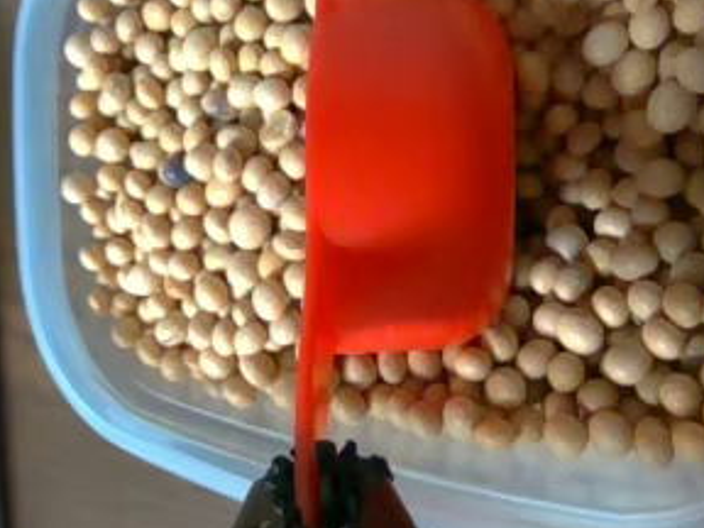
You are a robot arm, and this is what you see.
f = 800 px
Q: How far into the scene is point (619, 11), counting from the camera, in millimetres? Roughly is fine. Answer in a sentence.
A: The camera is 121 mm from point (619, 11).
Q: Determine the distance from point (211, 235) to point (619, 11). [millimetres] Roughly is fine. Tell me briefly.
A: Approximately 87 mm.
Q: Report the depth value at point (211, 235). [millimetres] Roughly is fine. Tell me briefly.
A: Roughly 163 mm from the viewpoint.
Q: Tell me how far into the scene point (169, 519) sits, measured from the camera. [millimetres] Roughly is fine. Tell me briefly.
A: About 261 mm from the camera.
